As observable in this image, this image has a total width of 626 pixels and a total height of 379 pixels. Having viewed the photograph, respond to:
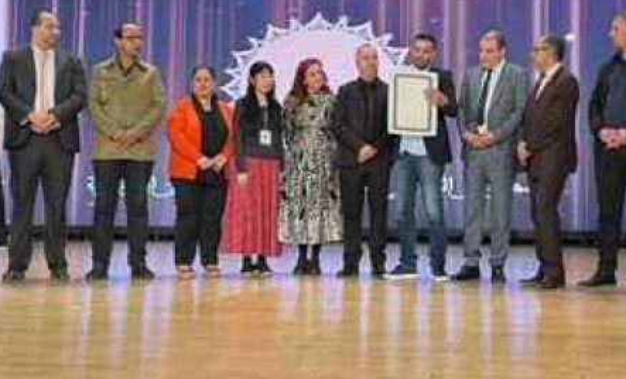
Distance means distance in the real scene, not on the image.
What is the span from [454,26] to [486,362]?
6.40m

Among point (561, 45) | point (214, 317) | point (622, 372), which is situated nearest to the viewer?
point (622, 372)

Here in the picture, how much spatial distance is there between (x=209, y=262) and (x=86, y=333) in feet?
7.88

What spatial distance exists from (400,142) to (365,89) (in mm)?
321

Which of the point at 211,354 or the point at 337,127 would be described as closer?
the point at 211,354

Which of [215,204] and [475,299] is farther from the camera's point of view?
[215,204]

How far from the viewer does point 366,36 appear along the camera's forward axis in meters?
8.58

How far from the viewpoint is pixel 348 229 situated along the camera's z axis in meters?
5.18

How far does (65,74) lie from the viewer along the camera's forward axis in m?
4.94

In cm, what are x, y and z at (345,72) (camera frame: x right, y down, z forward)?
(27, -98, 853)

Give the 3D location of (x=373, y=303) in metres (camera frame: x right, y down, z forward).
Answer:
(0.22, 0.41, 3.69)

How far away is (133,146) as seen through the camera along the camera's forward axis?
16.4 feet

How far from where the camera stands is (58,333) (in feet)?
9.40

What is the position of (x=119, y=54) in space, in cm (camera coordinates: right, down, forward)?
(-95, -67, 510)

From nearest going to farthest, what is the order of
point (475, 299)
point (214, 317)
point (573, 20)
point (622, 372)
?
point (622, 372)
point (214, 317)
point (475, 299)
point (573, 20)

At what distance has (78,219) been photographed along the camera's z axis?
8950mm

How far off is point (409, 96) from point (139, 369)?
3.04m

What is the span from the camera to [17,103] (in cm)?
479

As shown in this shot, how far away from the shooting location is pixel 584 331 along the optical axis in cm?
289

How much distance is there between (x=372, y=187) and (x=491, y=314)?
187 cm

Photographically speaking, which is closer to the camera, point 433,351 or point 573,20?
point 433,351

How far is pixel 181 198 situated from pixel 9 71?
3.34 feet

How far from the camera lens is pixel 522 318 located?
3.21m
